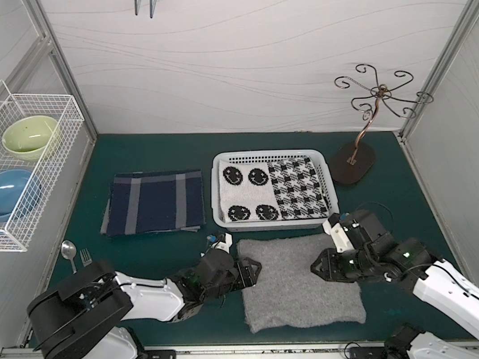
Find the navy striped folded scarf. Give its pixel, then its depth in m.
(138, 202), 1.013 m
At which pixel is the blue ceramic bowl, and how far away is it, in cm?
(2, 195), 66.9 cm
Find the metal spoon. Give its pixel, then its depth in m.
(68, 248), 0.919 m
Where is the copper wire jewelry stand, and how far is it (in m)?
(351, 163), 1.124 m
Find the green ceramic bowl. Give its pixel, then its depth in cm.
(27, 138), 74.6 cm
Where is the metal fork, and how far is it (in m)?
(85, 257), 0.919 m
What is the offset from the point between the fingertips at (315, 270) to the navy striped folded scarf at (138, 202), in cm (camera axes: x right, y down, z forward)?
-49.3, -13.5, 23.3
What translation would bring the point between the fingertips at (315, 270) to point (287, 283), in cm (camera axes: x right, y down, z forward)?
-5.9, 5.2, 6.0
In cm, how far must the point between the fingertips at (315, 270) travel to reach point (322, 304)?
10.0
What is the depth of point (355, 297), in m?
0.823
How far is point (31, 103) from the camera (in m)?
0.781
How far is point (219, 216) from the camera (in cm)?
89.4
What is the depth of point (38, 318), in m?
0.457
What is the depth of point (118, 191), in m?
1.044
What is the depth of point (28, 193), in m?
0.608
